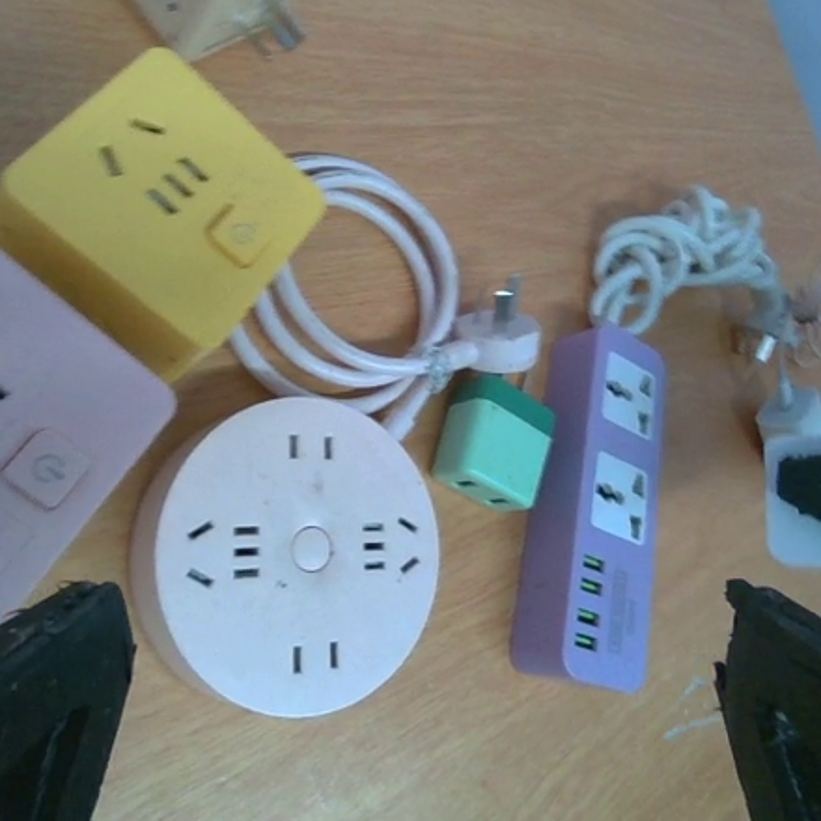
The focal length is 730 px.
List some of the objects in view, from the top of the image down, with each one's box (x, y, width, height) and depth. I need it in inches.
1. white power cable: [231, 155, 310, 283], 11.8 in
2. white power cable: [590, 187, 192, 147], 15.3 in
3. white plastic plug: [453, 276, 88, 99], 11.8 in
4. white plastic plug: [743, 282, 56, 82], 17.5 in
5. purple power strip: [511, 325, 155, 367], 11.7 in
6. green cube plug adapter: [431, 375, 123, 136], 11.5 in
7. white round power strip: [131, 397, 307, 321], 9.0 in

